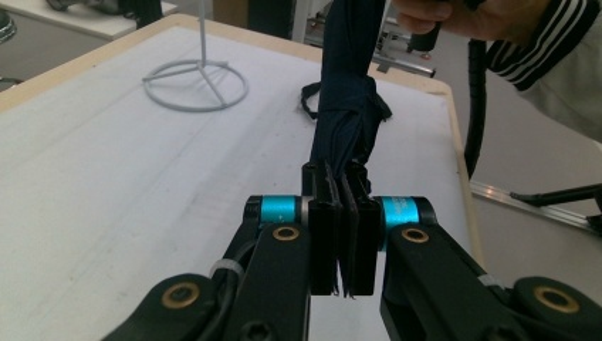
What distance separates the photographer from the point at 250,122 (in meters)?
0.383

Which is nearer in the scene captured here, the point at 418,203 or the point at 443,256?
the point at 443,256

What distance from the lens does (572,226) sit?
1309 mm

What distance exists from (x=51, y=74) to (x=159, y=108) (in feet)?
0.532

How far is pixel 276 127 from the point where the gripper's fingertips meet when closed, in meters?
0.280

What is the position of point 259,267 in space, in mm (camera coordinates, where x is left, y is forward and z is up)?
(8, 60, -19)

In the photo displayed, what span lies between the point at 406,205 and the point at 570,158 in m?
2.139

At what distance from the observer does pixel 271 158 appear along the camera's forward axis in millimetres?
342

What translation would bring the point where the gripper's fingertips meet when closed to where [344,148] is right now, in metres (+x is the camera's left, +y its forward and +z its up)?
(-0.005, -0.011, 0.015)

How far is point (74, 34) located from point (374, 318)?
2301 millimetres

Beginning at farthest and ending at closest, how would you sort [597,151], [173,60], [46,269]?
[597,151] > [173,60] > [46,269]

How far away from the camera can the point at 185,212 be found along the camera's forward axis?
0.898ft

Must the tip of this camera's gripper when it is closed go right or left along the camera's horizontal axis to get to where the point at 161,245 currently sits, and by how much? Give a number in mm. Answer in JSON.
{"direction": "left", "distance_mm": 123}

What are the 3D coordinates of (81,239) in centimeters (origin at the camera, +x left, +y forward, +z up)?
(17.3, 24.1, -5.5)

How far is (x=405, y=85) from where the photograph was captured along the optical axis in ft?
1.736

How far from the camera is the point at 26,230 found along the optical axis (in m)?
0.239

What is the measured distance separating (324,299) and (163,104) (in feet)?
0.973

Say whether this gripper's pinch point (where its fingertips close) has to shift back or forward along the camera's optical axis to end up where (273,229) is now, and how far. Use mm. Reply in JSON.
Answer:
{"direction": "back", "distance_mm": 40}

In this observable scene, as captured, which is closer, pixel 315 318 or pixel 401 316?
pixel 401 316

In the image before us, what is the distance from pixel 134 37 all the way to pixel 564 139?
223.7 cm

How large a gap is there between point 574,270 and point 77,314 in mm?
1528

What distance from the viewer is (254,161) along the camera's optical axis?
0.335 meters

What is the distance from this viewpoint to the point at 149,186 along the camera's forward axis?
28.8 cm

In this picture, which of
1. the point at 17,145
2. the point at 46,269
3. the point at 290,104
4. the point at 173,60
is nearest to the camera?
the point at 46,269

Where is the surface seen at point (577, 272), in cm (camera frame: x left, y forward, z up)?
(-103.1, 114.3, -38.0)

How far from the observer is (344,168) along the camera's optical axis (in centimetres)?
10.0

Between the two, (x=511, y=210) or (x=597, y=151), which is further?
(x=597, y=151)
